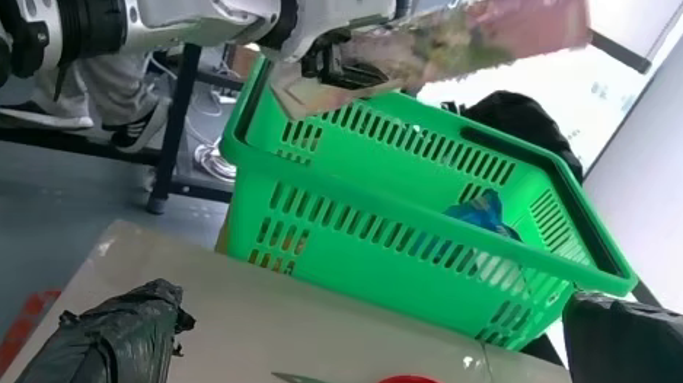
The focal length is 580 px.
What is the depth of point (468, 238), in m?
0.48
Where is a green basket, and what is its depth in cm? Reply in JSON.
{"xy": [434, 232], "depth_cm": 47.8}
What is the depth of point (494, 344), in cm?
55.4
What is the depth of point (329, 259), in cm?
51.4
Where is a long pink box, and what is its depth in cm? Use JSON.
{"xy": [479, 25], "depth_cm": 40.5}
